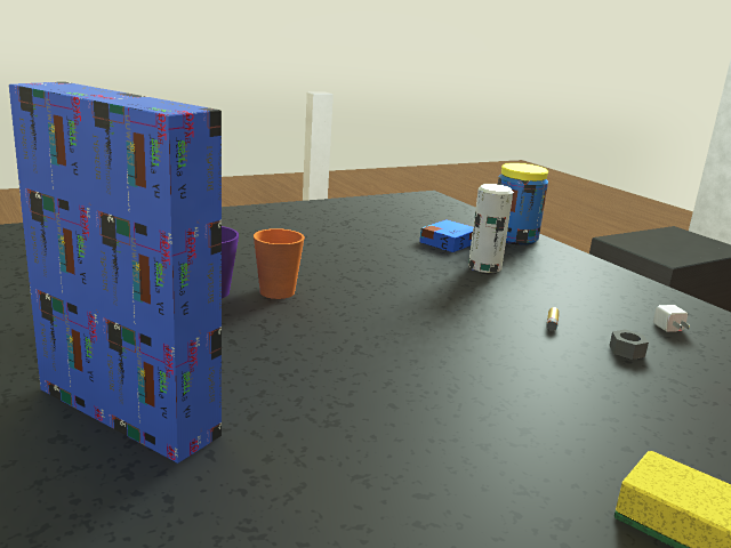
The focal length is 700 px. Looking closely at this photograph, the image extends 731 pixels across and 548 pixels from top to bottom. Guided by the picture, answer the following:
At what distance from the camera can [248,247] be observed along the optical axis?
1.139 meters

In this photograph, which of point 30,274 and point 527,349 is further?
point 527,349

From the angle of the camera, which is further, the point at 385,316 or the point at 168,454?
the point at 385,316

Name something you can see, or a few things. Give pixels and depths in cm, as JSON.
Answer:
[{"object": "cup", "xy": [278, 262], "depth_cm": 92.1}, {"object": "nut", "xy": [628, 344], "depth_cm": 84.7}, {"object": "box", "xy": [125, 257], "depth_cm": 56.3}]

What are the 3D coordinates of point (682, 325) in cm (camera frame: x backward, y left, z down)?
(-93.9, -42.6, 7.0)

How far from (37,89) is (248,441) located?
1.145 ft

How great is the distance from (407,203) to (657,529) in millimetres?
997

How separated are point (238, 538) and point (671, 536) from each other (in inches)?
13.10

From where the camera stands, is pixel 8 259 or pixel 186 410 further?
pixel 8 259

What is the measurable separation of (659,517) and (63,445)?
19.65 inches

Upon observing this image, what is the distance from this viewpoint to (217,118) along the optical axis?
1.755 feet

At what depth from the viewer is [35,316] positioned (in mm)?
660

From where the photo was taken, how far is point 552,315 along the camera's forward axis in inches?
36.42

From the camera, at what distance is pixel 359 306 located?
94.3 centimetres

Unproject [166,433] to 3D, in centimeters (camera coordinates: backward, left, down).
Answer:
(-59.5, 17.0, 13.6)

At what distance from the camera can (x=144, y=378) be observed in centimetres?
59.1

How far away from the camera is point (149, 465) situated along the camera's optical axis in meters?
0.593

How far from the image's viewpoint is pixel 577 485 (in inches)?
23.98
